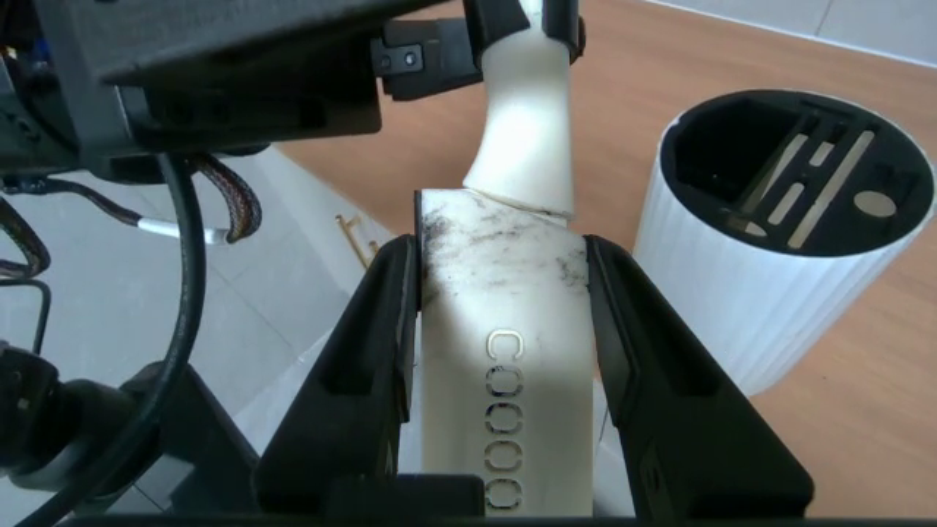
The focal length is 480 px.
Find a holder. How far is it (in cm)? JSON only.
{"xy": [792, 251], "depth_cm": 26.2}
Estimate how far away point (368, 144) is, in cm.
71.7
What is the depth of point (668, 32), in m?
0.764
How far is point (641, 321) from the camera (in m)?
0.111
